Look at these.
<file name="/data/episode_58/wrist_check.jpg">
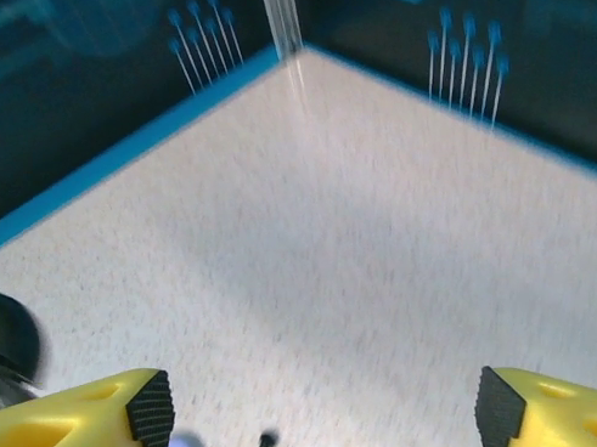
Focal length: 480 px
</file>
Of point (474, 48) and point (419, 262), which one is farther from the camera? Point (474, 48)
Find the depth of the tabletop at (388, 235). Approx. 56.9 cm
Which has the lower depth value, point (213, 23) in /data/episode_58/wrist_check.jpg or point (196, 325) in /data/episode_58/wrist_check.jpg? Point (196, 325) in /data/episode_58/wrist_check.jpg
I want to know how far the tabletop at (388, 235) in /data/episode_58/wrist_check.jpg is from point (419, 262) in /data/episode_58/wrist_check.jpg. Approx. 5.3 cm
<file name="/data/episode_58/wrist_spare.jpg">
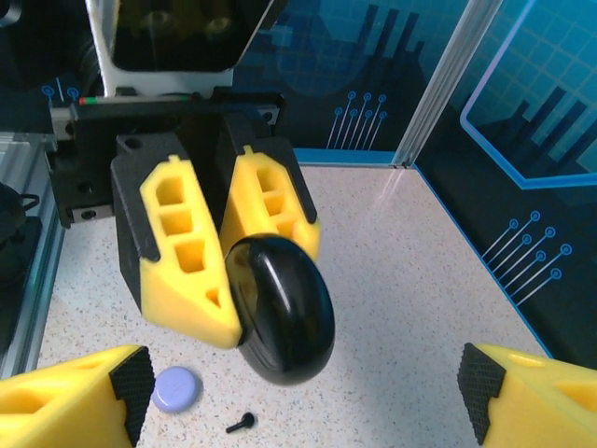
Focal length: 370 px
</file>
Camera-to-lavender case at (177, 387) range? Approx. 40.5 cm
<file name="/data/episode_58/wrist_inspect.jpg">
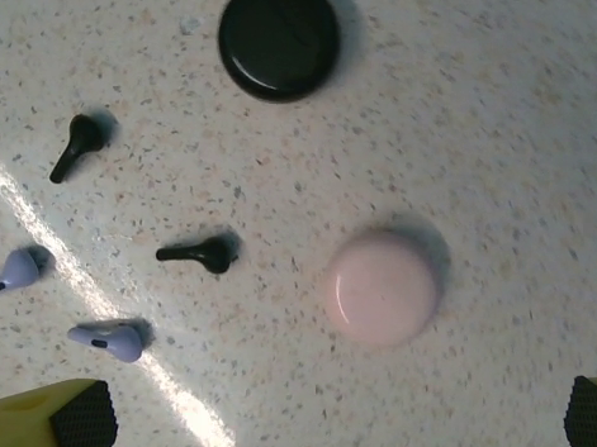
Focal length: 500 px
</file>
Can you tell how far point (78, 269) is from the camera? Approx. 22.7 cm
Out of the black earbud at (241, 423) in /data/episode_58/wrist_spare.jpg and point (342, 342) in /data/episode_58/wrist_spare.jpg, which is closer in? The black earbud at (241, 423) in /data/episode_58/wrist_spare.jpg
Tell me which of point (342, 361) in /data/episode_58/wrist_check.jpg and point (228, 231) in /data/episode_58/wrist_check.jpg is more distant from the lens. Point (228, 231) in /data/episode_58/wrist_check.jpg
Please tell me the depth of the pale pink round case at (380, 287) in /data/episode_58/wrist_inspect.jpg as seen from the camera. Approx. 20.1 cm
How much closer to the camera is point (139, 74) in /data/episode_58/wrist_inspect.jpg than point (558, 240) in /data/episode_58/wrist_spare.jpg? 36.7 cm
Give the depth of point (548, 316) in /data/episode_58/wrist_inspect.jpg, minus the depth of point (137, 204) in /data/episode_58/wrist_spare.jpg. 10.4 cm
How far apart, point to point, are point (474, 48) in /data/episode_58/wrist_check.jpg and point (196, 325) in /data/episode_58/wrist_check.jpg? Approx. 49.9 cm
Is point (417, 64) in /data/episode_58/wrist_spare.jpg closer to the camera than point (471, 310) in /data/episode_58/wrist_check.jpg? No
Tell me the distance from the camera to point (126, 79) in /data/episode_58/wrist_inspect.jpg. Approx. 21.5 cm
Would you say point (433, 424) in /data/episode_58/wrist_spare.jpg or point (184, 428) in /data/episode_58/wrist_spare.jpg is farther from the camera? Point (433, 424) in /data/episode_58/wrist_spare.jpg
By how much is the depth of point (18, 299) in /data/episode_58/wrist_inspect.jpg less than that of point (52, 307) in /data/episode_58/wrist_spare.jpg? 21.7 cm
